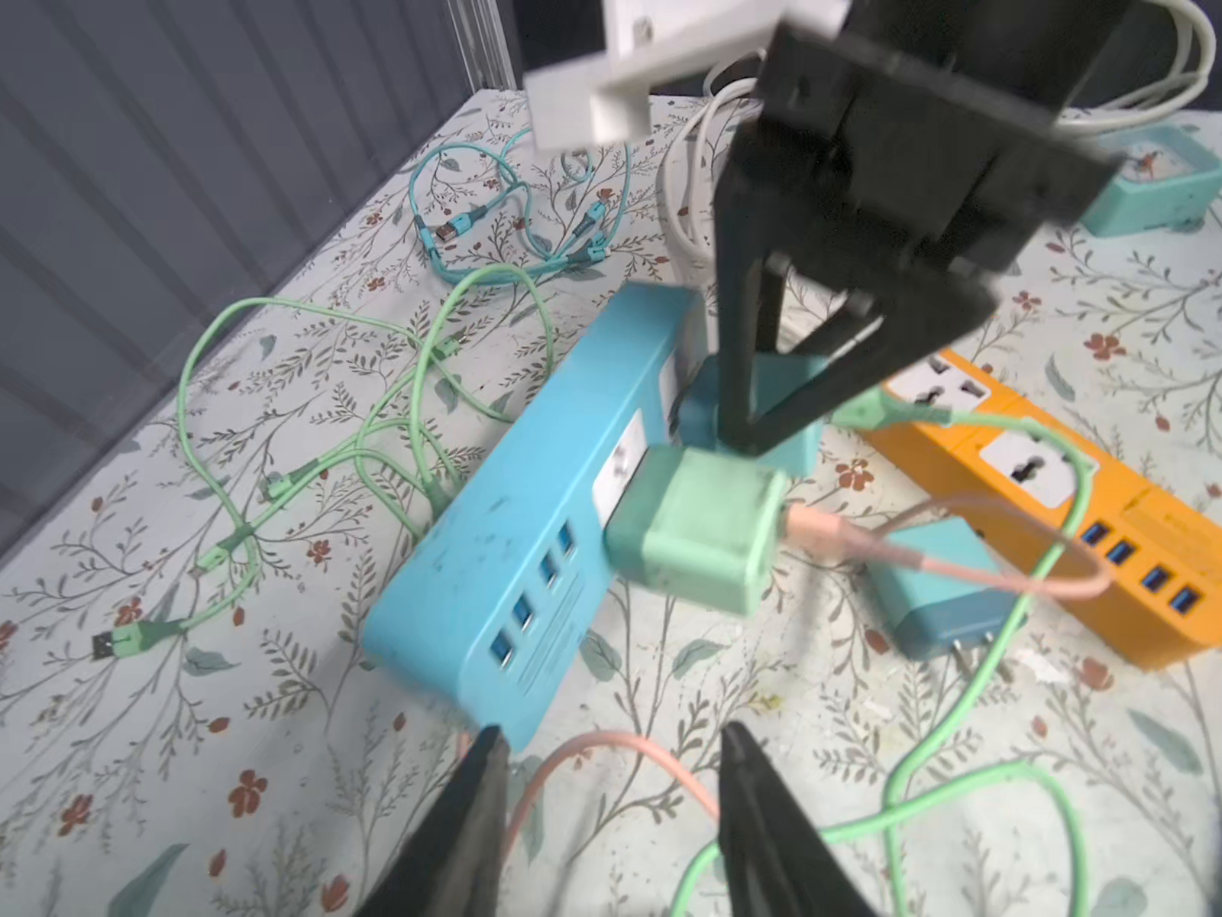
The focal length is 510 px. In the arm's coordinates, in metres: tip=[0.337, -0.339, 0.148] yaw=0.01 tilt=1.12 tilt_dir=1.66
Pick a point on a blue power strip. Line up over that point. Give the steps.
Blue power strip: at (511, 509)
Going straight down, the gripper lands at: (664, 810)
Error right in the picture ~ -0.028 m
Error up in the picture ~ 0.055 m
Picture right, in the arm's axes = (cos(yaw), sin(yaw)) = (cos(0.01), sin(0.01)) = (1.000, 0.010)
Picture up, in the arm's axes = (-sin(yaw), cos(yaw)) = (-0.010, 1.000)
Move = error right * picture right + error up * picture up = -0.028 * (1.000, 0.010) + 0.055 * (-0.010, 1.000) = (-0.029, 0.055) m
New position = tip + move = (0.337, -0.339) + (-0.029, 0.055) = (0.308, -0.284) m
Distance to move = sqrt((-0.029)**2 + 0.055**2) = 0.062 m
Already lined up (within 0.02 m)? 0.062 >= 0.02, so no
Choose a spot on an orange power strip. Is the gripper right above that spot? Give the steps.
Orange power strip: at (1146, 555)
Going straight down, the gripper lands at: (664, 810)
Error right in the picture ~ 0.190 m
Error up in the picture ~ 0.072 m
Picture right, in the arm's axes = (cos(yaw), sin(yaw)) = (cos(0.01), sin(0.01)) = (1.000, 0.010)
Picture up, in the arm's axes = (-sin(yaw), cos(yaw)) = (-0.010, 1.000)
Move = error right * picture right + error up * picture up = 0.190 * (1.000, 0.010) + 0.072 * (-0.010, 1.000) = (0.189, 0.074) m
New position = tip + move = (0.337, -0.339) + (0.189, 0.074) = (0.526, -0.265) m
Distance to move = sqrt(0.189**2 + 0.074**2) = 0.203 m
Lined up (within 0.02 m)? 0.203 >= 0.02, so no
